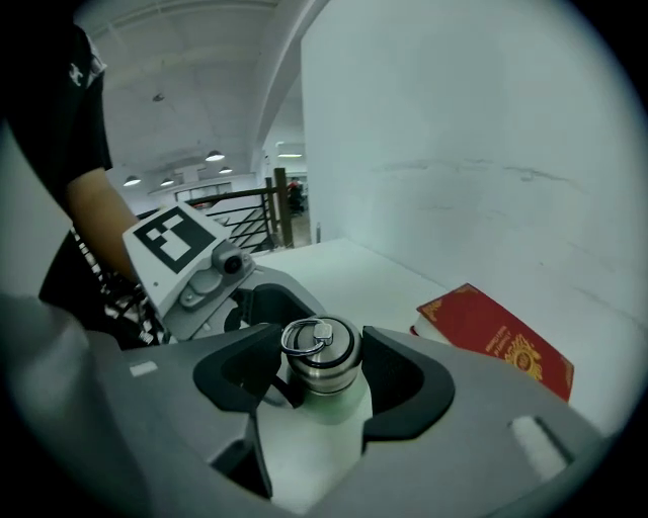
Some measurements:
From where the picture was taken, the spot at x=373, y=339 is about 7.8 cm away.
From where the picture was taken, the spot at x=301, y=165 is about 431.0 cm away.
From where the picture was taken, the steel lid near x=322, y=356 is about 7.9 cm away.
From where the picture was taken, the spot at x=270, y=335 is about 7.8 cm away.
From where the picture was taken, the spot at x=334, y=324 is about 9.6 cm away.
From where the picture was taken, the spot at x=300, y=159 is about 420.5 cm away.
Measured from the camera, the spot at x=273, y=225 is 272.9 cm away.
A string stretched from the steel lid near x=322, y=356 to the spot at x=300, y=159 would measure 514.1 cm.
